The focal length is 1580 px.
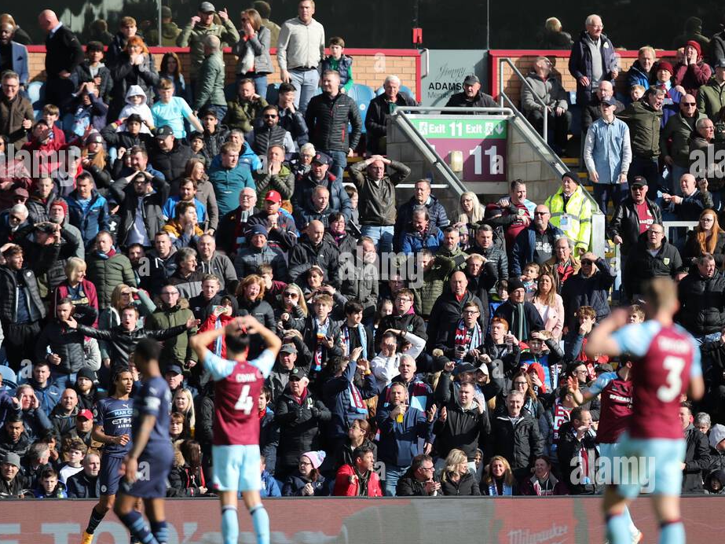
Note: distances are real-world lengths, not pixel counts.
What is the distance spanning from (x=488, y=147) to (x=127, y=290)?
24.8 feet

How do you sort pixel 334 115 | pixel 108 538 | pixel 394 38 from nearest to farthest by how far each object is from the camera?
pixel 108 538 → pixel 334 115 → pixel 394 38

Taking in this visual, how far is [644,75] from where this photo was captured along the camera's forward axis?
2278cm

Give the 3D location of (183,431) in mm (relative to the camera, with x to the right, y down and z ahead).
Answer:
(-1869, 1660, 16524)

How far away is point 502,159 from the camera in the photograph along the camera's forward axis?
76.6 feet

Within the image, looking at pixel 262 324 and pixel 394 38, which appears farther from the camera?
pixel 394 38

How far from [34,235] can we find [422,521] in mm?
5590

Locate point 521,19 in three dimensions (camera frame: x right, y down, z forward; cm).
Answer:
(260, -411, 2584)

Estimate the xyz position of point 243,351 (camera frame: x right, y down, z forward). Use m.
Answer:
(-0.88, 0.59, 11.63)

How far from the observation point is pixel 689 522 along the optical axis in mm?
16707

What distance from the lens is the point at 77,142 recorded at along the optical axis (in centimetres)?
2021

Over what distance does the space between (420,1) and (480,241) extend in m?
7.85

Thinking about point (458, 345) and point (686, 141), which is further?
point (686, 141)

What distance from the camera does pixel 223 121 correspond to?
21569 millimetres

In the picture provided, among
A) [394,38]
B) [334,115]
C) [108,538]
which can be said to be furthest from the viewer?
[394,38]

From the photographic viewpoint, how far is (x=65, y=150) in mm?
19782

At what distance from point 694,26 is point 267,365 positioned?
16.1m

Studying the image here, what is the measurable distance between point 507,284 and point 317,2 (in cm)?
843

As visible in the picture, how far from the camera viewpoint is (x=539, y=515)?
54.1 feet

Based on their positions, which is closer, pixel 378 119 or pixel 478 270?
pixel 478 270

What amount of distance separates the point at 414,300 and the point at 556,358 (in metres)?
1.85

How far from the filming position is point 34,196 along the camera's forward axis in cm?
1918

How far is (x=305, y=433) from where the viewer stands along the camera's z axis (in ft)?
55.0
